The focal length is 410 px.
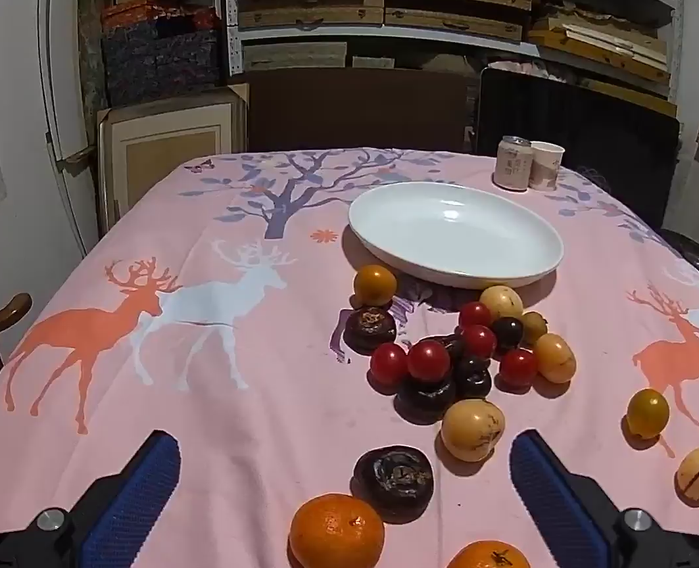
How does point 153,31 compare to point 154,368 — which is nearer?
point 154,368

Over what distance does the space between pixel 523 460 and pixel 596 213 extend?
67.3 centimetres

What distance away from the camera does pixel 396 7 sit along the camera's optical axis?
4.155 feet

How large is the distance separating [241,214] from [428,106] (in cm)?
115.5

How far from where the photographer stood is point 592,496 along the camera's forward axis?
0.07 metres

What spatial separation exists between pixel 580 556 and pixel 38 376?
1.227 feet

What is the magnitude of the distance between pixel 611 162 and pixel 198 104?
5.478 ft

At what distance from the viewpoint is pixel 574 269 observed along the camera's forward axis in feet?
1.49

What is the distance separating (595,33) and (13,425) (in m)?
1.96

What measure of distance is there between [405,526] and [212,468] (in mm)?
125

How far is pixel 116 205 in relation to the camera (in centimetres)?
149.2

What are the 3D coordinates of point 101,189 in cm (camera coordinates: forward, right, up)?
(145.4, -104.2, 42.4)

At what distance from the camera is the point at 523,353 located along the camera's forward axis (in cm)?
29.0

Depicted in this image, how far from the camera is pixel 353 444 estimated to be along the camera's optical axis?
0.25m

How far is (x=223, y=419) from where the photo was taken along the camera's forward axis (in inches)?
10.08

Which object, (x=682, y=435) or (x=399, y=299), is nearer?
(x=682, y=435)

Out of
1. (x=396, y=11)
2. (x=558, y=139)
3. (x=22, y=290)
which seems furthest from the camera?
(x=558, y=139)

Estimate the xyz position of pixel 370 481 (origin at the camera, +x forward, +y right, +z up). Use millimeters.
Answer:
(208, 12, -111)

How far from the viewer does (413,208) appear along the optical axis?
1.796 feet

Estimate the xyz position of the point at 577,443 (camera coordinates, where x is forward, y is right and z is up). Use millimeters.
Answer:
(242, 166, -111)

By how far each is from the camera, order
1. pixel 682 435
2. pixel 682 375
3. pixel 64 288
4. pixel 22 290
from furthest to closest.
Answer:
pixel 22 290
pixel 64 288
pixel 682 375
pixel 682 435

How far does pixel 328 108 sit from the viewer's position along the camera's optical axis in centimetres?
144.1

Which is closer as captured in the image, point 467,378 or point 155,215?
point 467,378
